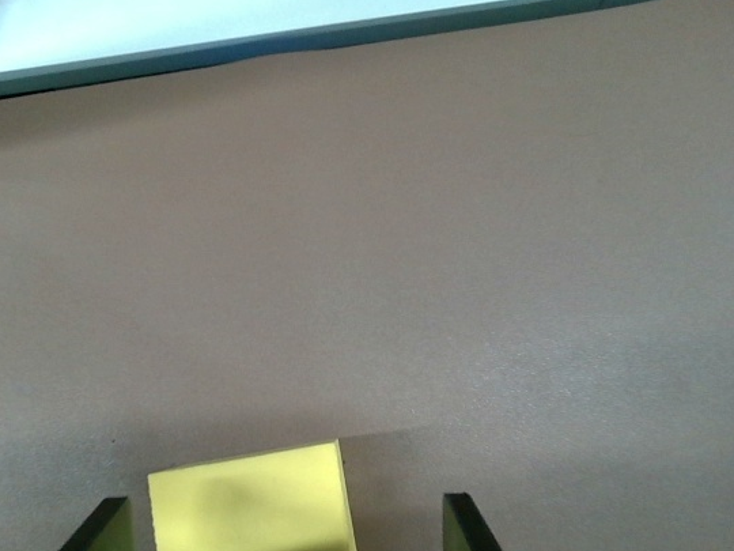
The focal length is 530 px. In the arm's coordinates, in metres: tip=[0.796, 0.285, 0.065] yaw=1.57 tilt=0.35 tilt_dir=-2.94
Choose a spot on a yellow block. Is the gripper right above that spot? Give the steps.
Yellow block: at (253, 531)
Where the gripper would land: (291, 501)
Error right in the picture ≈ -0.012 m
Error up in the picture ≈ -0.009 m
Picture right, in the arm's axes = (cos(yaw), sin(yaw)) = (cos(1.57), sin(1.57)) = (0.001, 1.000)
Picture up, in the arm's axes = (-sin(yaw), cos(yaw)) = (-1.000, 0.001)
Move = error right · picture right + error up · picture up = -0.012 · (0.001, 1.000) + (-0.009) · (-1.000, 0.001) = (0.009, -0.012) m
Target = tip + move = (0.796, 0.285) + (0.009, -0.012) = (0.805, 0.273) m
Distance to move = √(0.009² + (-0.012)²) = 0.015 m
Lined up (within 0.02 m)? 0.015 < 0.02, so yes
